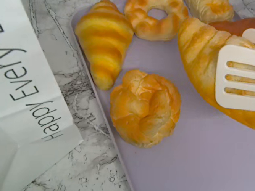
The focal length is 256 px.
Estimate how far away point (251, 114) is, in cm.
22.7
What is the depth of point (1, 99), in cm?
19.9
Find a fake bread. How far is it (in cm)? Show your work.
Location: (144, 107)
Opposite edges: (130, 143), (156, 74)
Size in pixels = sqrt((156 - 130)^2 + (143 - 74)^2) = 74 px
Physical size: about 8.4 cm
Depth = focal length * physical size / size in pixels = 256 * 8.4 / 74 = 29.1 cm
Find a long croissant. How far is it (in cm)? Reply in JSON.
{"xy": [198, 51], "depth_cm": 24.1}
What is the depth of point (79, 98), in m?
0.347
